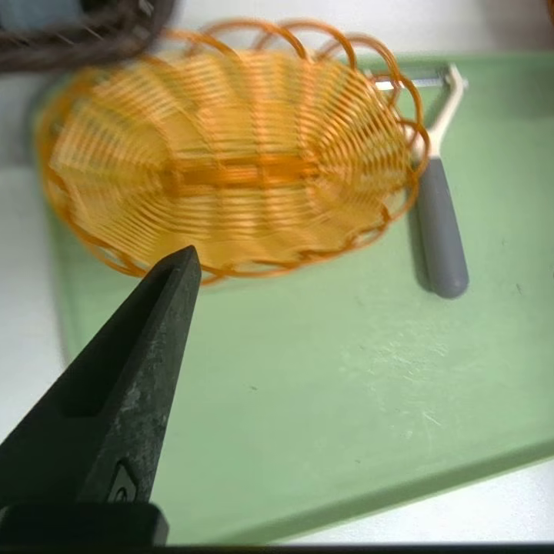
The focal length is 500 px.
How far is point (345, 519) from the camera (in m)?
0.291
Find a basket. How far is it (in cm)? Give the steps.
Position in the image: (227, 151)
Edges: (44, 187), (420, 115)
Span in pixels = √((420 - 44)² + (187 - 115)²) = 383 px
Physical span ≈ 20.5 cm
Distance from the camera = focal length · physical span / span in pixels = 500 · 20.5 / 383 = 26.8 cm
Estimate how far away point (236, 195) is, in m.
0.269
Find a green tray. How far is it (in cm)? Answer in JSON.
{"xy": [374, 393], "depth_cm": 30.3}
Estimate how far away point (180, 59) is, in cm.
23.2
